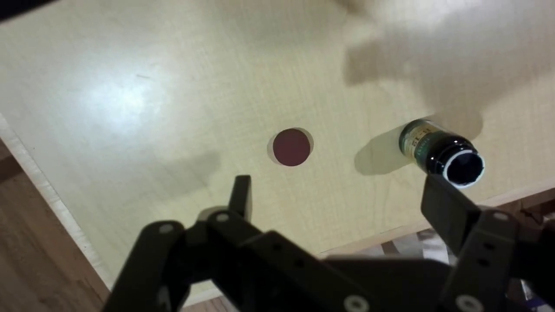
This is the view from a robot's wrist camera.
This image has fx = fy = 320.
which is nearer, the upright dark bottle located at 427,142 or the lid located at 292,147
Should be the upright dark bottle.
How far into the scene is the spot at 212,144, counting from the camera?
Its depth is about 344 millimeters.
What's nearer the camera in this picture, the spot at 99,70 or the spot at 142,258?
The spot at 142,258 is in front.
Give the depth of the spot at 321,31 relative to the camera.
Roughly 310 millimeters from the viewpoint.
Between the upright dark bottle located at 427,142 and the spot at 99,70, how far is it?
Roughly 324 millimeters.
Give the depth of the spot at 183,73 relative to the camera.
Maybe 316 millimeters.
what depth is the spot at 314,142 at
350 millimeters.
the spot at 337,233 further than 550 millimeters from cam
no
